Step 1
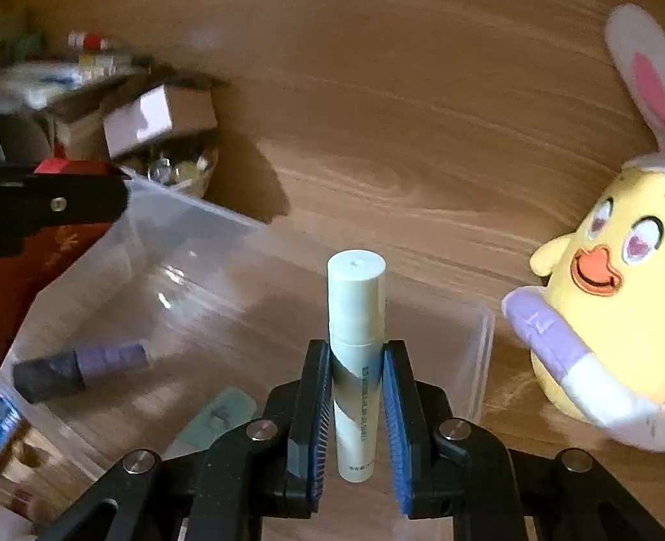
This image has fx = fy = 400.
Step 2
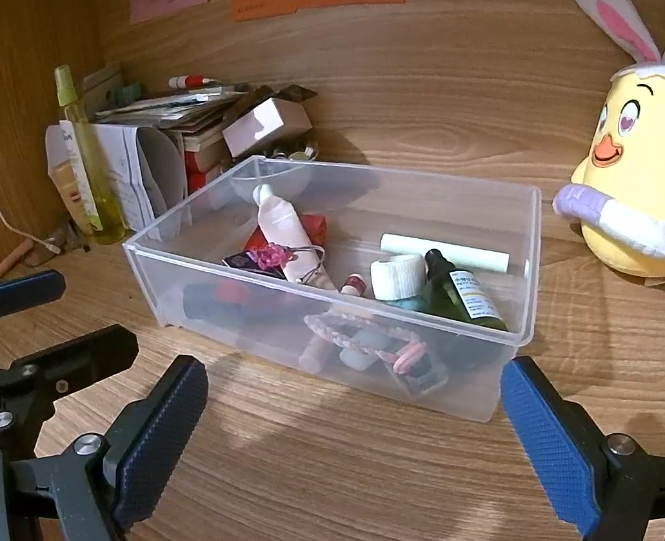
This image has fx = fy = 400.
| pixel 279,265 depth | 11 inches |
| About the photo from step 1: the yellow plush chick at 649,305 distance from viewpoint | 6 inches |
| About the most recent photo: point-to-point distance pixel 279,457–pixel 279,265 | 5 inches |
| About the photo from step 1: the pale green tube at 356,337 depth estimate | 4 inches |
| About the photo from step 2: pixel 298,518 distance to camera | 7 inches |
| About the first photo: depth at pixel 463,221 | 13 inches |
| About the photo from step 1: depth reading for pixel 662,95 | 7 inches |
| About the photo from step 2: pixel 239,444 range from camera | 8 inches |
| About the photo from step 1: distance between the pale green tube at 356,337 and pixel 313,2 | 10 inches |
